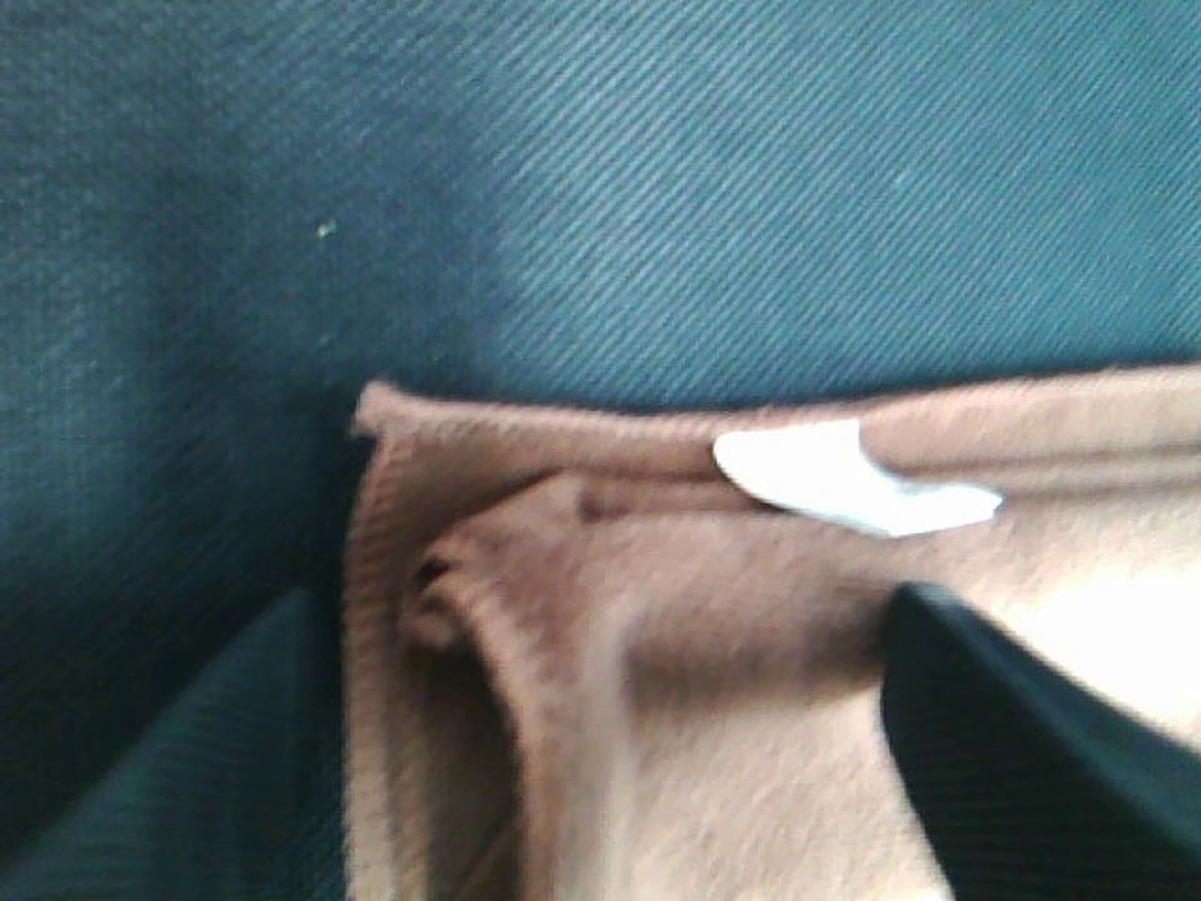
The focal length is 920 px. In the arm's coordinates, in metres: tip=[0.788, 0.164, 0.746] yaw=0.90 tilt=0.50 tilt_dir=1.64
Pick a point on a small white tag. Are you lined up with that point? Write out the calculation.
Small white tag: pixel (873, 505)
Spot straight below the gripper: (592, 650)
Error right in the picture ≈ 0.043 m
Error up in the picture ≈ 0.018 m
Picture right, in the arm's axes = (cos(yaw), sin(yaw)) = (cos(0.90), sin(0.90)) = (0.622, 0.783)
Picture up, in the arm's axes = (-sin(yaw), cos(yaw)) = (-0.783, 0.622)
Move = error right × picture right + error up × picture up = 0.043 × (0.622, 0.783) + 0.018 × (-0.783, 0.622) = (0.013, 0.045) m
Target = tip + move = (0.788, 0.164) + (0.013, 0.045) = (0.801, 0.209) m
Distance to move = √(0.013² + 0.045²) = 0.047 m
Lined up (within 0.02 m)? 0.047 ≥ 0.02, so no
